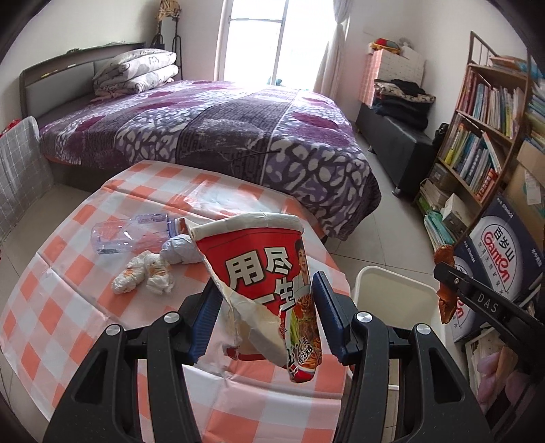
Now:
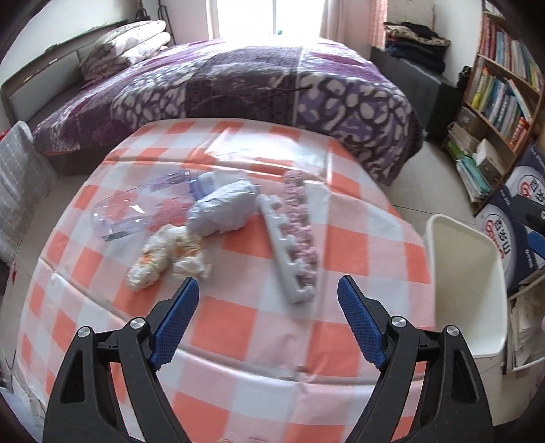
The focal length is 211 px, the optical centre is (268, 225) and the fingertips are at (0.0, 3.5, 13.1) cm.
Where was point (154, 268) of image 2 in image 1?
[133, 279]
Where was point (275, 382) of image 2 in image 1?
[205, 374]
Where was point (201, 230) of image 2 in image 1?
[170, 259]
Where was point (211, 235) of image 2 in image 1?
[177, 263]
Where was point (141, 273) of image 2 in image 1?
[124, 281]
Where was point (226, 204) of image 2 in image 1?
[190, 243]
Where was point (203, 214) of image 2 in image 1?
[172, 248]
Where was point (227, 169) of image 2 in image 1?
[197, 216]
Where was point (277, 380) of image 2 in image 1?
[207, 374]
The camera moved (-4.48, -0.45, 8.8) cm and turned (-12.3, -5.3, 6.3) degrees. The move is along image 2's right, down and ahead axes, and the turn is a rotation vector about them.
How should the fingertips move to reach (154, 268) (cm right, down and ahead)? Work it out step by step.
Match in image 1: (133, 279)
Lens distortion: too large to triangulate
Depth by eye ≈ 19.9 cm
Right of the camera ≈ -12.2 cm
Down from the camera ≈ 4.5 cm
Offset = (right, down, depth) − fingertips = (-12.2, 4.5, 19.9) − (0.0, 3.5, 13.1) = (-12.2, 1.0, 6.8) cm
Is that point where the fingertips would close? no
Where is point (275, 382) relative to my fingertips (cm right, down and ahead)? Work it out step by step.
Match in image 1: (205, 374)
Lens distortion: too large to triangulate
Depth by eye ≈ 15.8 cm
Right of the camera ≈ 0.6 cm
Down from the camera ≈ 14.7 cm
Offset = (right, down, depth) − fingertips = (0.6, 14.7, 15.8) − (0.0, 3.5, 13.1) = (0.6, 11.2, 2.7) cm
Is that point where the fingertips would close? no
